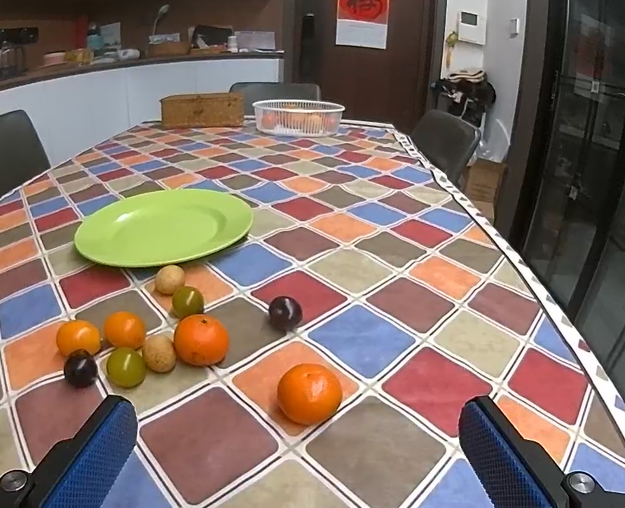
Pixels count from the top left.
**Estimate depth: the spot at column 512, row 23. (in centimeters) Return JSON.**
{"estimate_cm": 167}

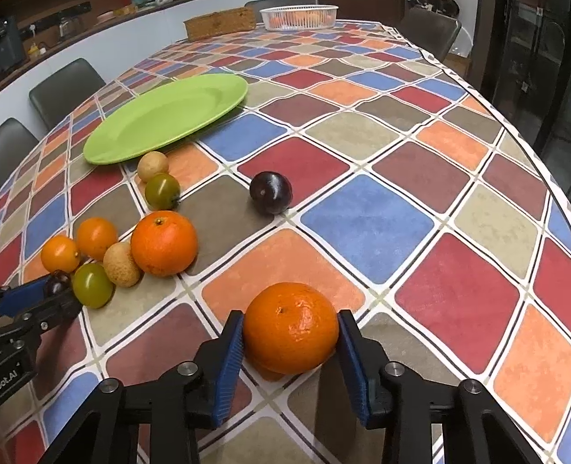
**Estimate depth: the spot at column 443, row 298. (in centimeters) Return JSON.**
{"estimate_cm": 13}

